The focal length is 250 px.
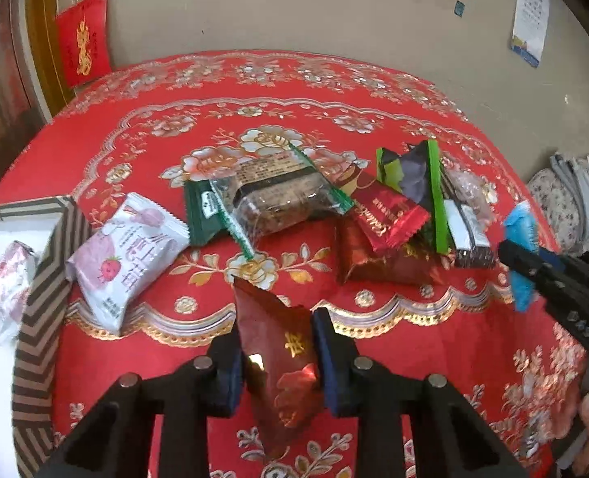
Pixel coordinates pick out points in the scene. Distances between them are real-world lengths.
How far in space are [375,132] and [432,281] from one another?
0.639ft

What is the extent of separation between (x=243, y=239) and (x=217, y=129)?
0.492ft

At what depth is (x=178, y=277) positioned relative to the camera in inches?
5.27

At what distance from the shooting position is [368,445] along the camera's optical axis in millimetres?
43

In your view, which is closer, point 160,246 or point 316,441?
point 316,441

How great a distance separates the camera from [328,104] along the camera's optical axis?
286 millimetres

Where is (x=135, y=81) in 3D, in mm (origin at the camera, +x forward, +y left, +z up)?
(317, 281, 292)

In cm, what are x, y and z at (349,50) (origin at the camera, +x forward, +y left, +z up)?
(46.7, -13.9, 45.7)

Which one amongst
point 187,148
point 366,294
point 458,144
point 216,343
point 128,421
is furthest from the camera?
point 458,144

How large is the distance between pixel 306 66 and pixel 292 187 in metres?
0.390

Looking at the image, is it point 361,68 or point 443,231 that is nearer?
point 443,231

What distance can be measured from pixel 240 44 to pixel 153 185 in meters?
0.487

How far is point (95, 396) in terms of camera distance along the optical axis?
8.3 cm

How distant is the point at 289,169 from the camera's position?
0.147 m

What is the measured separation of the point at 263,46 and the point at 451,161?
0.477 m

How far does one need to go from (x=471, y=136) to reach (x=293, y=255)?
0.405 metres

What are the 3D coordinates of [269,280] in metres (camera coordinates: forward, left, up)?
(0.141, 0.014, -0.024)

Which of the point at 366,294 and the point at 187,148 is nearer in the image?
the point at 366,294

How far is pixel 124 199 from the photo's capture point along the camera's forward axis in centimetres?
16.1

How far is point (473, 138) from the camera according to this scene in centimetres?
33.0

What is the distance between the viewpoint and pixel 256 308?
93mm

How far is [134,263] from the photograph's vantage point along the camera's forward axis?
0.383 feet

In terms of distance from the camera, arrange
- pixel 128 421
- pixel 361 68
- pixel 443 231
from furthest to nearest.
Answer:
pixel 361 68, pixel 443 231, pixel 128 421
